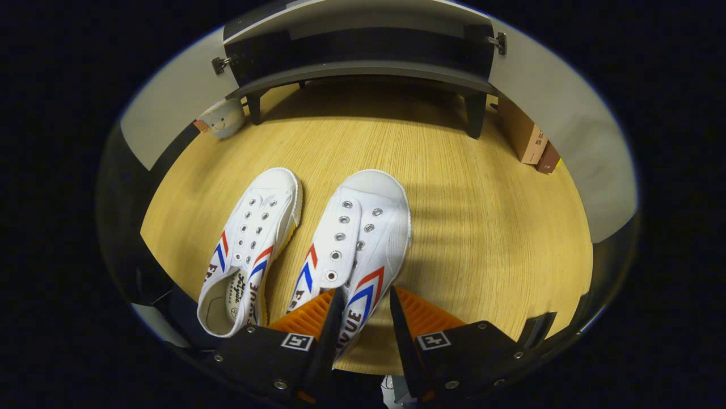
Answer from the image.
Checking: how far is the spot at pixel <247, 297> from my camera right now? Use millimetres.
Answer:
110 millimetres
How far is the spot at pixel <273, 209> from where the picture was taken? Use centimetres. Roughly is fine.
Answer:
17 centimetres
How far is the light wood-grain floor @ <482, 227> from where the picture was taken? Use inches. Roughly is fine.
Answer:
7 inches
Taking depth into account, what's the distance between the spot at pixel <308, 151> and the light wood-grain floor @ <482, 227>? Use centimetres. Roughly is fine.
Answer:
26 centimetres
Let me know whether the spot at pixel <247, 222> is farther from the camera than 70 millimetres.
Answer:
yes
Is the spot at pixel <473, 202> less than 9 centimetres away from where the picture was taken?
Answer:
no
